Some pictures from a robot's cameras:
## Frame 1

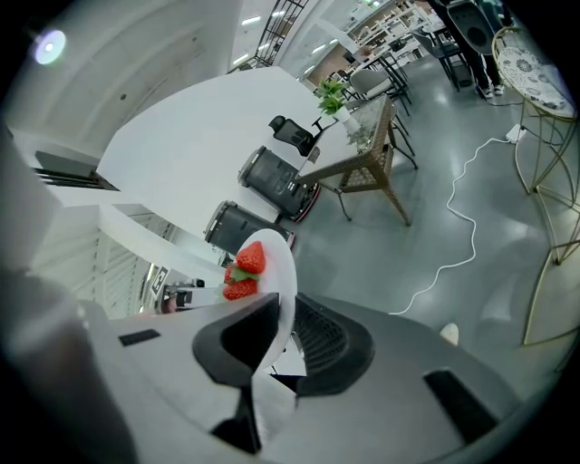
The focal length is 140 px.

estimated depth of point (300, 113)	210 cm
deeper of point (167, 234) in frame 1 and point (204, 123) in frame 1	Point (167, 234) in frame 1
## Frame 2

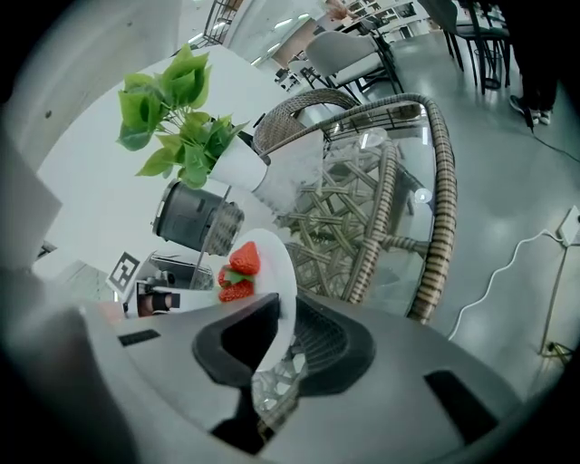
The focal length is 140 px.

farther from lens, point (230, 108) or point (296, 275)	Point (230, 108)
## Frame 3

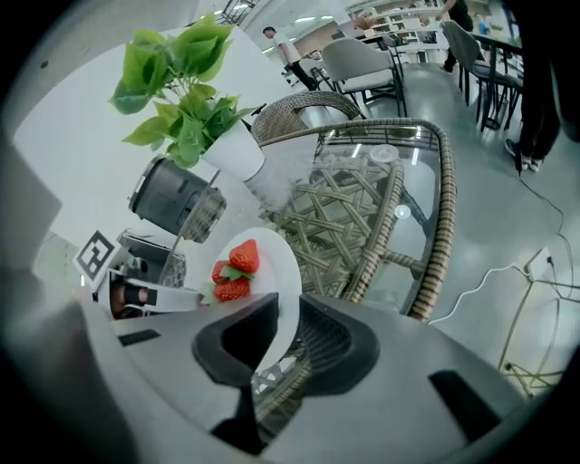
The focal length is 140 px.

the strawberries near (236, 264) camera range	14 cm
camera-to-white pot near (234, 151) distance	21 cm
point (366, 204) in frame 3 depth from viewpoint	12 cm
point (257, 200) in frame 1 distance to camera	222 cm
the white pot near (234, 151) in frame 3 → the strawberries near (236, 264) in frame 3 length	20 cm
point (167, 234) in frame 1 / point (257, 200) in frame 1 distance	357 cm
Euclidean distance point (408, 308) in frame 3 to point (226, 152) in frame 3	30 cm
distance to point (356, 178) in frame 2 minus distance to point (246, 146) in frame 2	-12 cm
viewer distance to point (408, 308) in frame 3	7 cm
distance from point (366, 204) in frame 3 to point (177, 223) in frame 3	138 cm
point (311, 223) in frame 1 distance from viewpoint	173 cm
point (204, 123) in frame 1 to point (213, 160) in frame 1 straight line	70 cm
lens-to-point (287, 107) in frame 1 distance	201 cm
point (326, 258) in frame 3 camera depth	12 cm
